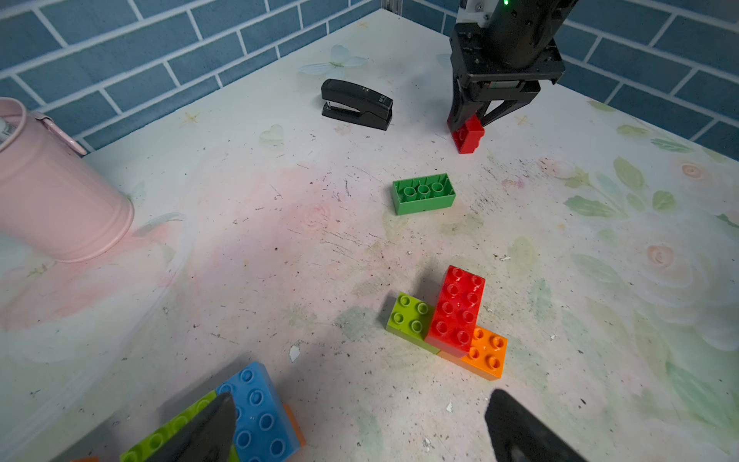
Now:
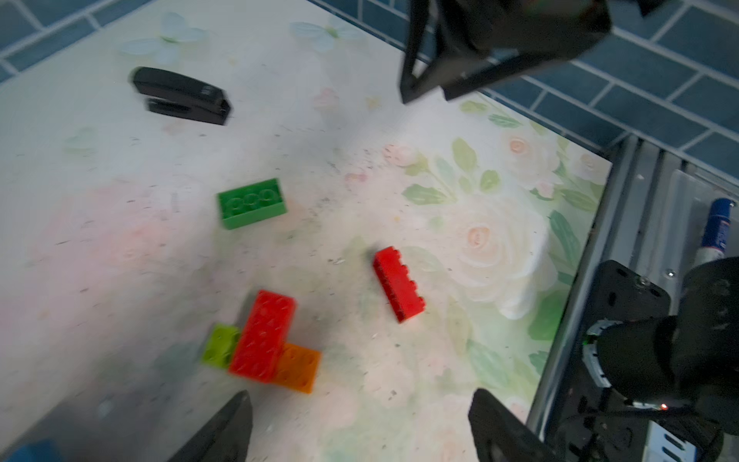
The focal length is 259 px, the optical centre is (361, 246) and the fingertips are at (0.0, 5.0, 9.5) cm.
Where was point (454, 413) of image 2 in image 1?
[663, 442]
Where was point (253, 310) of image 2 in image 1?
[445, 283]
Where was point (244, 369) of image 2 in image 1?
[449, 335]
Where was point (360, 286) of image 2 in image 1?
[530, 285]
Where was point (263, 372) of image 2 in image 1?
[466, 342]
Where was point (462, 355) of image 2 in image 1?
[662, 378]
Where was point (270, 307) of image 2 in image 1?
[463, 282]
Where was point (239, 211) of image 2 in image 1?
[411, 199]
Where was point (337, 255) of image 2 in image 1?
[502, 252]
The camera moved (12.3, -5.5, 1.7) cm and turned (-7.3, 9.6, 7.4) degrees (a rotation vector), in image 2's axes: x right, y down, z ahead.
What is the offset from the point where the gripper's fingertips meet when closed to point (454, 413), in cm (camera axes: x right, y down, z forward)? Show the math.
Match in image 1: (663, 442)
Lens distortion: small
With the camera's turn undone = (663, 442) rotated by (7.3, -9.6, -7.4) degrees = (577, 342)
Shift in x = 577 − 454 = 123 px
Pixels from centre = 577 − 361 = 216 px
Depth = (focal length × move right − pixels from centre × move ahead) / shift = (259 × 12.3 − 216 × 1.7) / 123 = (3185.7 − 367.2) / 123 = 2818.5 / 123 = 22.9 cm
Right of the camera ≈ 8.3 cm
Down from the camera ≈ 13.8 cm
Offset = (right, down, depth) − fingertips = (8.3, 13.8, 22.9) − (0.0, 5.0, 9.5) = (8.3, 8.8, 13.4) cm
Between the fingers? no
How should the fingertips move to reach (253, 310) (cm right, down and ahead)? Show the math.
Match in image 1: (445, 283)
Lens distortion: small
With the camera's turn undone = (445, 283) rotated by (7.3, -9.6, -7.4) degrees = (400, 241)
Shift in x = 400 − 253 = 147 px
Pixels from centre = 400 − 361 = 39 px
Depth = (focal length × move right − pixels from centre × move ahead) / shift = (259 × 12.3 − 39 × 1.7) / 147 = (3185.7 − 66.3) / 147 = 3119.4 / 147 = 21.2 cm
Right of the camera ≈ -8.8 cm
Down from the camera ≈ 4.8 cm
Offset = (right, down, depth) − fingertips = (-8.8, 4.8, 21.2) − (0.0, 5.0, 9.5) = (-8.8, -0.2, 11.7) cm
Between the fingers? no
